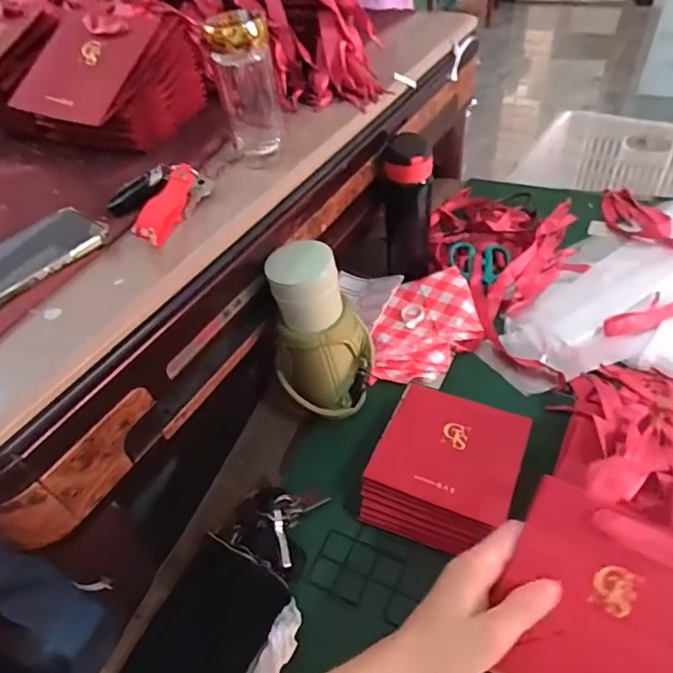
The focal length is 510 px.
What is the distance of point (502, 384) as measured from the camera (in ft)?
2.094

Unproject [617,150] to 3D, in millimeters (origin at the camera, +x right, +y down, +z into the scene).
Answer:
(724, -477, 1329)

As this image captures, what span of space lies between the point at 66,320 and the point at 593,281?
66.7 centimetres

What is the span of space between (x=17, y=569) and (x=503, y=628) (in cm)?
55.0

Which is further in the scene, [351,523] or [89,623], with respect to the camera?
[89,623]

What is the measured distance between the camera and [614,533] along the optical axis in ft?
1.103

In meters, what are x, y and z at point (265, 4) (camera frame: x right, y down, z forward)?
(-0.084, -0.396, 0.631)

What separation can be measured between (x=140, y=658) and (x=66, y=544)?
24.3 centimetres

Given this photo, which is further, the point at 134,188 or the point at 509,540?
the point at 134,188

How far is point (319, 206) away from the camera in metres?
0.580

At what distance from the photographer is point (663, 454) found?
1.517 feet

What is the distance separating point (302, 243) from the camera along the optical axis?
525mm

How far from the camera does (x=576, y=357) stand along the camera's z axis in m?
0.648

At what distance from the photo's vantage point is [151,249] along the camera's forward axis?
1.556 feet

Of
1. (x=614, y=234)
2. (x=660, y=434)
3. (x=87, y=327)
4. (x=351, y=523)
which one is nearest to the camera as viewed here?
(x=87, y=327)

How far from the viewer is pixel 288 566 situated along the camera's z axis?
19.91 inches

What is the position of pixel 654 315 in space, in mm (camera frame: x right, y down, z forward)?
(411, -26, 659)

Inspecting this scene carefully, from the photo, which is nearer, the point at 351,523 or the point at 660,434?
the point at 660,434

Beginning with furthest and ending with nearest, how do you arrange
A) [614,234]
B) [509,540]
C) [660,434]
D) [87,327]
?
[614,234]
[660,434]
[87,327]
[509,540]

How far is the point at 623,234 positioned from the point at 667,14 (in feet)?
6.422

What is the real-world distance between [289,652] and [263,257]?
1.196ft

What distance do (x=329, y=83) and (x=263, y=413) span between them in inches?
16.37

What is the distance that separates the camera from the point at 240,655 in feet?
1.548
